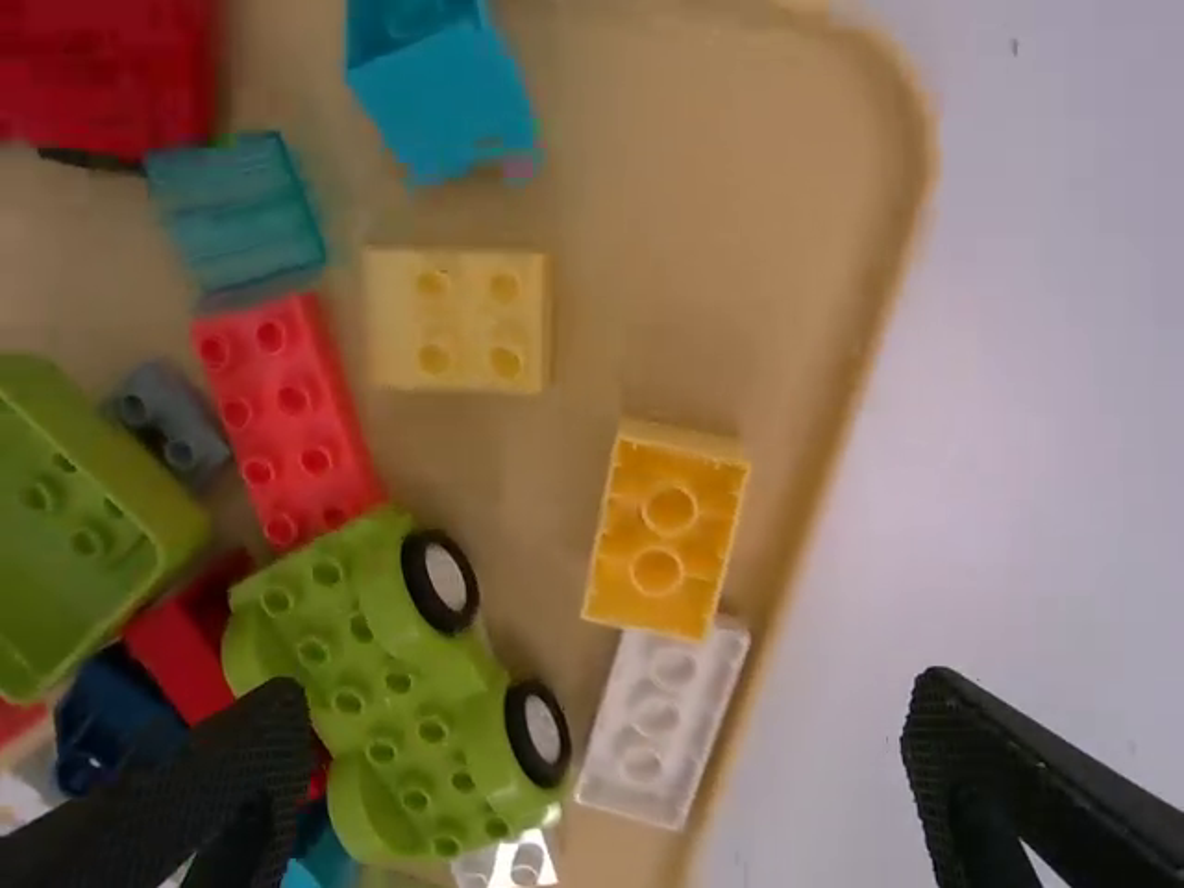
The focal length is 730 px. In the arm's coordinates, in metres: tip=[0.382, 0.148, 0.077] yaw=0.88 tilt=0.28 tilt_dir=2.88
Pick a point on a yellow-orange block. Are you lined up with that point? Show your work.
Yellow-orange block: pixel (666, 526)
Spot straight below the gripper: (651, 530)
Offset right in the image: about 0.003 m
Offset up in the image: about 0.001 m
Image right, in the arm's axes = (cos(yaw), sin(yaw)) = (cos(0.88), sin(0.88)) = (0.637, 0.771)
Image up, in the arm's axes = (-sin(yaw), cos(yaw)) = (-0.771, 0.637)
Move = offset right * image right + offset up * image up = 0.003 * (0.637, 0.771) + 0.001 * (-0.771, 0.637) = (0.001, 0.003) m
Target = tip + move = (0.382, 0.148) + (0.001, 0.003) = (0.383, 0.151) m
Distance to move = sqrt(0.001^2 + 0.003^2) = 0.003 m
Lined up (within 0.02 m)? 0.003 < 0.02, so yes
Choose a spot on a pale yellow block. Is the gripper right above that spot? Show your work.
Pale yellow block: pixel (456, 322)
Spot straight below the gripper: (651, 530)
Offset right in the image: about -0.045 m
Offset up in the image: about 0.048 m
Image right, in the arm's axes = (cos(yaw), sin(yaw)) = (cos(0.88), sin(0.88)) = (0.637, 0.771)
Image up, in the arm's axes = (-sin(yaw), cos(yaw)) = (-0.771, 0.637)
Move = offset right * image right + offset up * image up = -0.045 * (0.637, 0.771) + 0.048 * (-0.771, 0.637) = (-0.066, -0.004) m
Target = tip + move = (0.382, 0.148) + (-0.066, -0.004) = (0.316, 0.144) m
Distance to move = sqrt((-0.066)^2 + (-0.004)^2) = 0.066 m
Lined up (within 0.02 m)? 0.066 >= 0.02, so no
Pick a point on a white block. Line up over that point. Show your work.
White block: pixel (665, 724)
Spot straight below the gripper: (651, 530)
Offset right in the image: about 0.002 m
Offset up in the image: about -0.059 m
Image right, in the arm's axes = (cos(yaw), sin(yaw)) = (cos(0.88), sin(0.88)) = (0.637, 0.771)
Image up, in the arm's axes = (-sin(yaw), cos(yaw)) = (-0.771, 0.637)
Move = offset right * image right + offset up * image up = 0.002 * (0.637, 0.771) + (-0.059) * (-0.771, 0.637) = (0.047, -0.036) m
Target = tip + move = (0.382, 0.148) + (0.047, -0.036) = (0.429, 0.112) m
Distance to move = sqrt(0.047^2 + (-0.036)^2) = 0.059 m
Lined up to begin with (within 0.02 m)? 0.059 >= 0.02, so no
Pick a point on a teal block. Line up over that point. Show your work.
Teal block: pixel (237, 211)
Spot straight below the gripper: (651, 530)
Offset right in the image: about -0.095 m
Offset up in the image: about 0.074 m
Image right, in the arm's axes = (cos(yaw), sin(yaw)) = (cos(0.88), sin(0.88)) = (0.637, 0.771)
Image up, in the arm's axes = (-sin(yaw), cos(yaw)) = (-0.771, 0.637)
Move = offset right * image right + offset up * image up = -0.095 * (0.637, 0.771) + 0.074 * (-0.771, 0.637) = (-0.118, -0.026) m
Target = tip + move = (0.382, 0.148) + (-0.118, -0.026) = (0.264, 0.122) m
Distance to move = sqrt((-0.118)^2 + (-0.026)^2) = 0.121 m
Lined up to begin with (within 0.02 m)? 0.121 >= 0.02, so no
